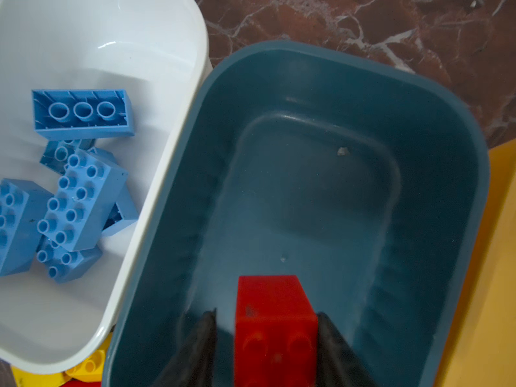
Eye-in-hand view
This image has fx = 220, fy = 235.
**Would shoving the teal tub @ <430, 101> leftward bring it closer to the middle of the picture?
[a] yes
[b] no**
a

**Suppose someone pokes the teal tub @ <430, 101> so it slides left in the picture; does it go toward the centre or away from the centre of the frame?
[a] away from the centre
[b] toward the centre**
b

